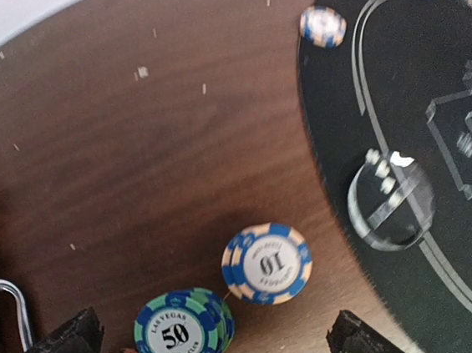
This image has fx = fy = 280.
I need the approach-axis distance from the fingertips to the blue-and-white striped chip located at (272, 258).
Answer: ~4.4 cm
Are you pointing at the blue-and-white striped chip located at (272, 258) closely enough that the miss is under 5 cm? Reply YES or NO.
Answer: YES
